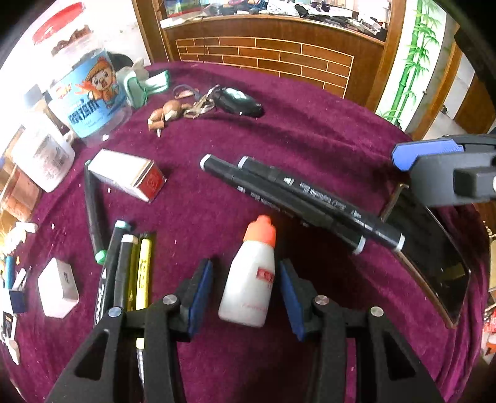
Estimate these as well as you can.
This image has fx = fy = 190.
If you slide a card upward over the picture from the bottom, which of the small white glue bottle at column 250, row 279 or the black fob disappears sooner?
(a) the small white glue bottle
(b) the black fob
a
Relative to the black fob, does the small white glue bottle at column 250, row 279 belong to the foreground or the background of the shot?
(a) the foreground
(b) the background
a
